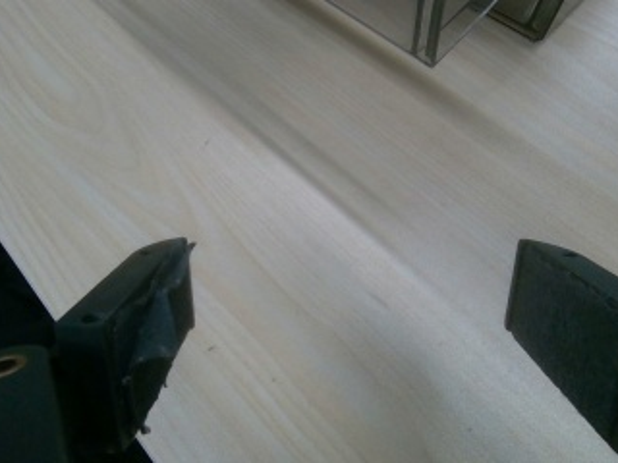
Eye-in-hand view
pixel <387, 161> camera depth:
177 mm.
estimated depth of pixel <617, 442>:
69 mm.
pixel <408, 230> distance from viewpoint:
164 mm.
